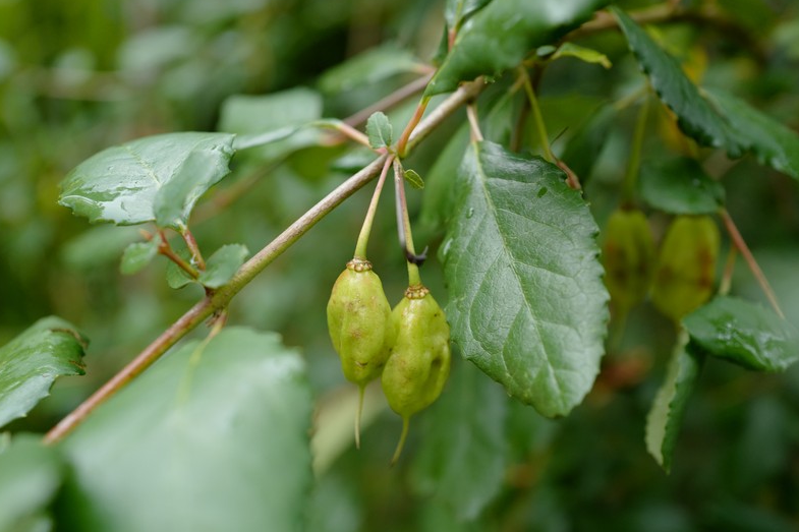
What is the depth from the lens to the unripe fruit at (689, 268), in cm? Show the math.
Edge pixels: (699, 215), (675, 322)
True span across the view ~ 4.2 cm
Span in pixels = sqrt((699 - 675)**2 + (322 - 215)**2) = 110 px
Focal length ~ 810 px
Distance = focal length * true span / span in pixels = 810 * 4.2 / 110 = 30.9 cm
